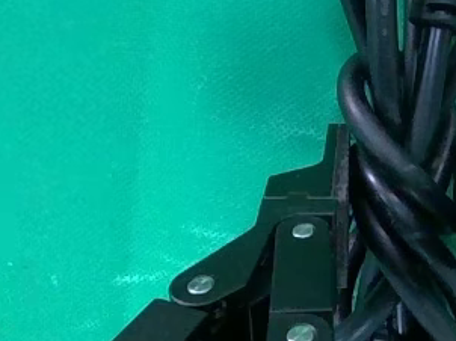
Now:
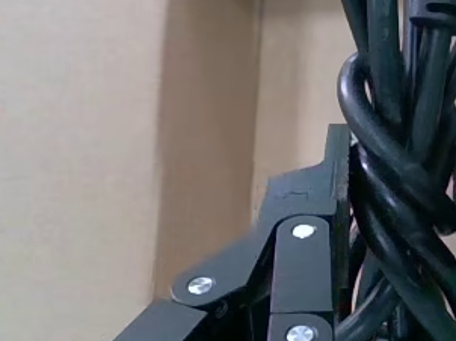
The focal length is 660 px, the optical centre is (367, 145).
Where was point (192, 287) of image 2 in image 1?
on the gripper
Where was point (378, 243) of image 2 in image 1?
moved
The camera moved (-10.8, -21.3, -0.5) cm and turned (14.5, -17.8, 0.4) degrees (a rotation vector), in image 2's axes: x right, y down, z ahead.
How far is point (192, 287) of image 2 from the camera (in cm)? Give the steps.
Match in image 1: it moves with the camera, so can't triangulate
Depth by eye: about 10.6 cm
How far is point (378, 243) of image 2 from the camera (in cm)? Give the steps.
Match in image 1: it moved, so can't triangulate
Depth by eye: about 14.3 cm
